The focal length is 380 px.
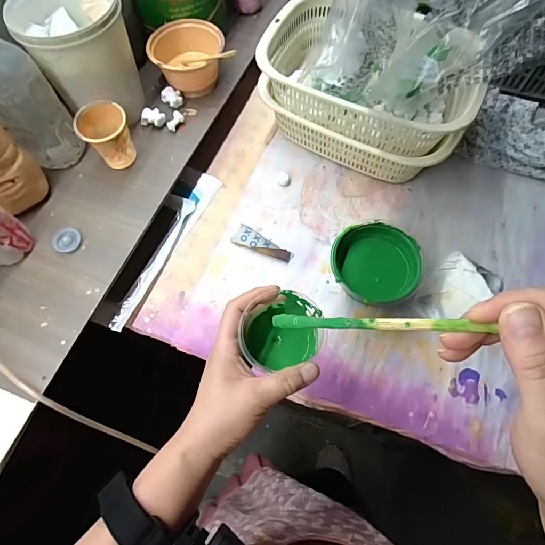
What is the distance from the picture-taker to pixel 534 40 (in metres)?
0.45

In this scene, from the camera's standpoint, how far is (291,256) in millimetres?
548

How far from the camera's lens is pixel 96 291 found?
18.42 inches

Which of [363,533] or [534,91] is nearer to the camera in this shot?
[363,533]

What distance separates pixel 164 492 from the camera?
251 mm

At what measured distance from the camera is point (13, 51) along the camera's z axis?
0.43 m

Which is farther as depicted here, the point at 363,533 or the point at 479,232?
the point at 479,232

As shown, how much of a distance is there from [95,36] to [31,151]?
0.17 meters

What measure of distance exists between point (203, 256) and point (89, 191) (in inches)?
7.22

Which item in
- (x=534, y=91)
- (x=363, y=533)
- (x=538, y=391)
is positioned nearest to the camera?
(x=538, y=391)

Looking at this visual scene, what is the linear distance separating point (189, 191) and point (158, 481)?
0.43 meters

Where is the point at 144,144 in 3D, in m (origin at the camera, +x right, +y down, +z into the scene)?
(-0.197, -0.197, 0.577)

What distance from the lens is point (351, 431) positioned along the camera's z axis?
105.1cm

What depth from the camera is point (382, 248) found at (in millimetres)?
503

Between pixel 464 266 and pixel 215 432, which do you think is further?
pixel 464 266

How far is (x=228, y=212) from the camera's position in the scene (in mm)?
579

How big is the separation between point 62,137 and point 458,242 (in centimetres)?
58.1

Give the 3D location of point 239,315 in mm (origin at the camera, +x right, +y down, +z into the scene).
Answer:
(-25, 33, 288)

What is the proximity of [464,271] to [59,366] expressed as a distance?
52.2 cm

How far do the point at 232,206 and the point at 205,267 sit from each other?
0.11 meters

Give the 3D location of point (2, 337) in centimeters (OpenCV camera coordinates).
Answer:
(-32.0, 7.7, 44.5)

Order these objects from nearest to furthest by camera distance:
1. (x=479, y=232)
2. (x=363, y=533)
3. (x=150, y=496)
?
(x=150, y=496), (x=363, y=533), (x=479, y=232)

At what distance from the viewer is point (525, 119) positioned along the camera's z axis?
2.037ft
